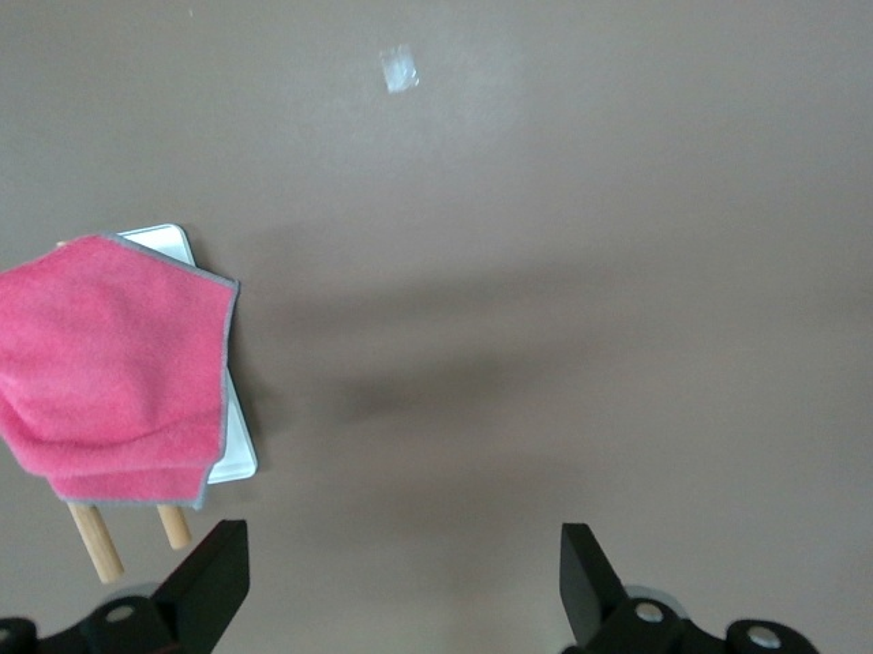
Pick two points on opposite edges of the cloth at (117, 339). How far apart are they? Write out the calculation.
Actual span ≈ 18.4 cm
Endpoints: (113, 502), (120, 237)
Span in pixels = sqrt((120 - 113)^2 + (502 - 237)^2) = 265 px
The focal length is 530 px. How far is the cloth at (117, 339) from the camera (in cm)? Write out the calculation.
Depth = focal length * actual span / span in pixels = 530 * 18.4 / 265 = 36.8 cm
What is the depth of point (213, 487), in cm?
50.5
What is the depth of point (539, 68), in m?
0.41
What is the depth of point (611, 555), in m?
0.53
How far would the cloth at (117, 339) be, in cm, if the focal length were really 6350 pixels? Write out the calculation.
Depth = focal length * actual span / span in pixels = 6350 * 18.4 / 265 = 440.9 cm
